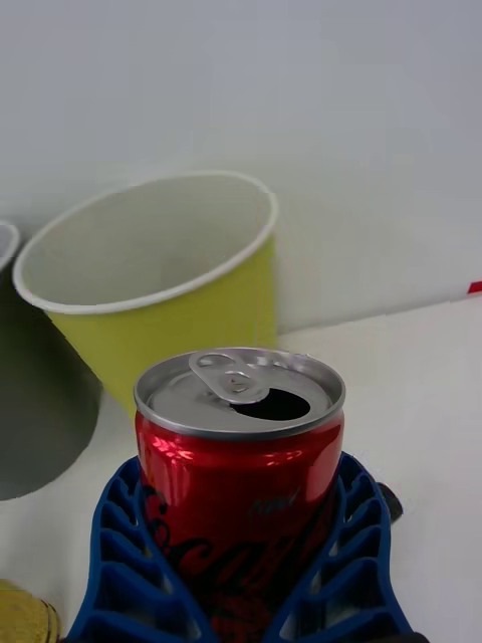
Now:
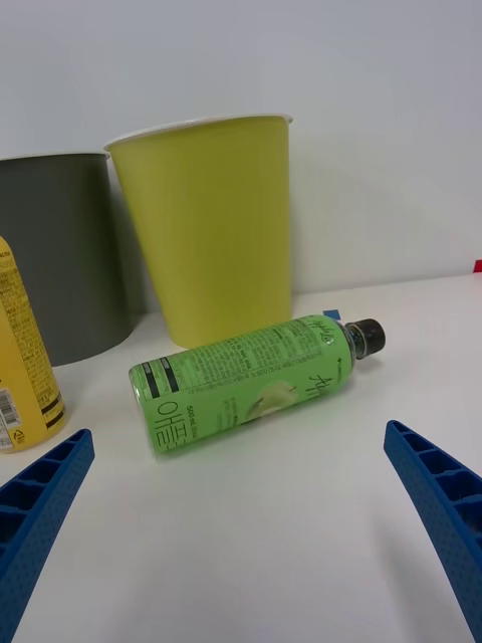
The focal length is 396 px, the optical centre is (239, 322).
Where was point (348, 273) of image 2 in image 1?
[334, 307]
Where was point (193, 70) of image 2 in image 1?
[116, 90]
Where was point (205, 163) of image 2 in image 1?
[173, 333]
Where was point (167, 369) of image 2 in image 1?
out of view
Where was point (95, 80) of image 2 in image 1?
out of view
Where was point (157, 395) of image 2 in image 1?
out of view
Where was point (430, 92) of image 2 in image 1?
[449, 104]
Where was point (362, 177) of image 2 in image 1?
[354, 210]
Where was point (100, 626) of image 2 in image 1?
out of view
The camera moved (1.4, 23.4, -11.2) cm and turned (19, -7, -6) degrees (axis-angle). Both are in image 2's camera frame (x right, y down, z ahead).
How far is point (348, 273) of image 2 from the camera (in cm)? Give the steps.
In image 1: (334, 307)
Lens distortion: small
Without the rotation = (334, 307) rotated by (-19, 7, 6) degrees = (387, 458)
Parallax in y = 458 - 273 = 185 px
Pixels from centre = 458 - 322 = 136 px
Depth = (focal length * move down - pixels from centre * move ahead) / parallax = (396 * 23.4 - 136 * (-11.2)) / 185 = (9266.4 - (-1523.2)) / 185 = 10789.6 / 185 = 58.3 cm
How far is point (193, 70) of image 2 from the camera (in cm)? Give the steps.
In image 1: (116, 90)
Lens distortion: small
Without the rotation = (116, 90) rotated by (-19, 7, 6) degrees = (194, 239)
Parallax in y = 239 - 70 = 169 px
Pixels from centre = 239 - 322 = -83 px
Depth = (focal length * move down - pixels from centre * move ahead) / parallax = (396 * 23.4 - (-83) * (-11.2)) / 169 = (9266.4 - 929.6) / 169 = 8336.8 / 169 = 49.3 cm
